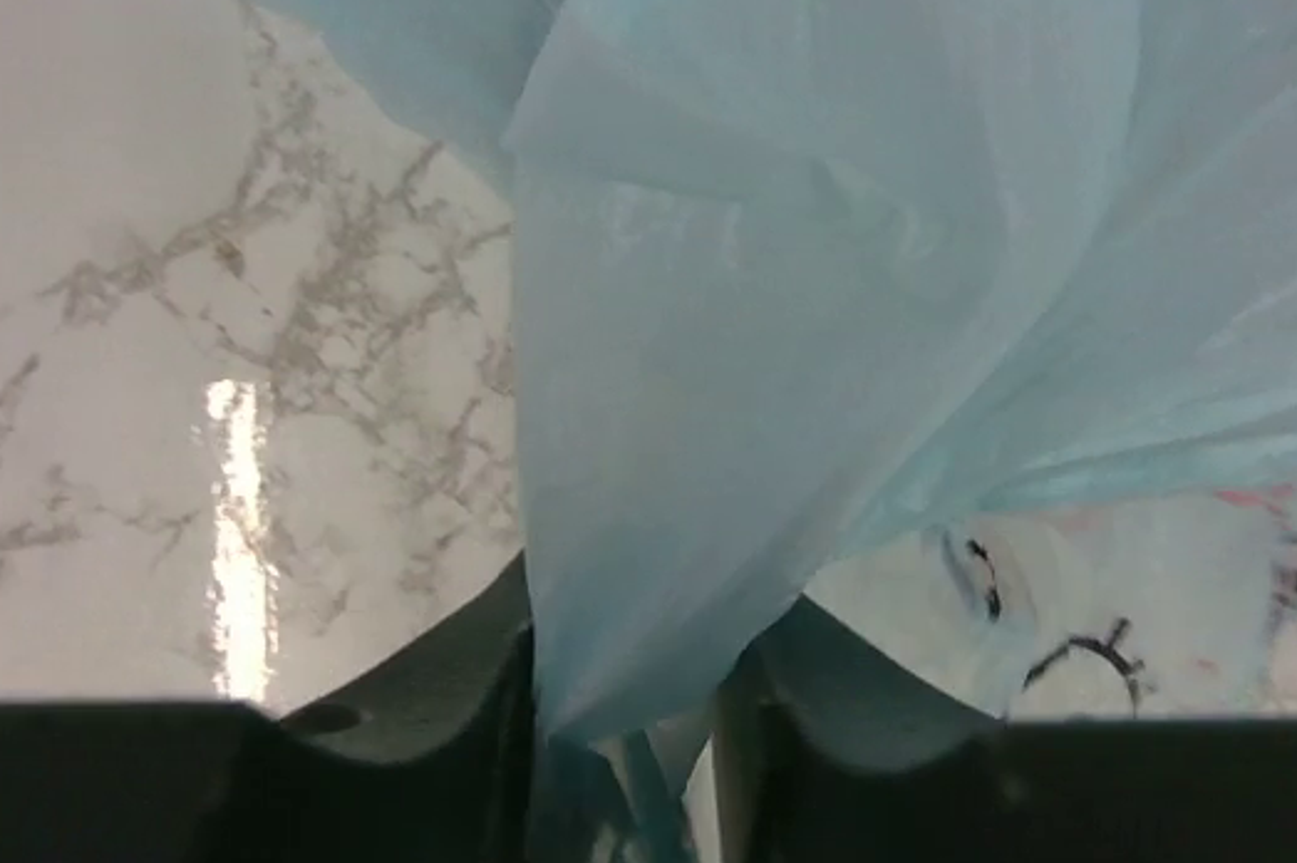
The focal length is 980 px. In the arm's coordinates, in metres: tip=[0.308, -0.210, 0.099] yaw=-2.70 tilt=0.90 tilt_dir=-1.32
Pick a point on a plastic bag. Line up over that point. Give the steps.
Plastic bag: pixel (965, 164)
Going straight down, the gripper lands at: (561, 491)
Error right in the image ≈ 0.082 m
Error up in the image ≈ 0.073 m
Image right, in the arm's axes = (cos(yaw), sin(yaw)) = (cos(-2.70), sin(-2.70)) = (-0.904, -0.427)
Image up, in the arm's axes = (-sin(yaw), cos(yaw)) = (0.427, -0.904)
Move = error right × image right + error up × image up = 0.082 × (-0.904, -0.427) + 0.073 × (0.427, -0.904) = (-0.043, -0.101) m
Goal = tip + move = (0.308, -0.210) + (-0.043, -0.101) = (0.265, -0.311) m
Distance to move = √((-0.043)² + (-0.101)²) = 0.110 m
Lined up already (within 0.02 m)? 0.110 ≥ 0.02, so no
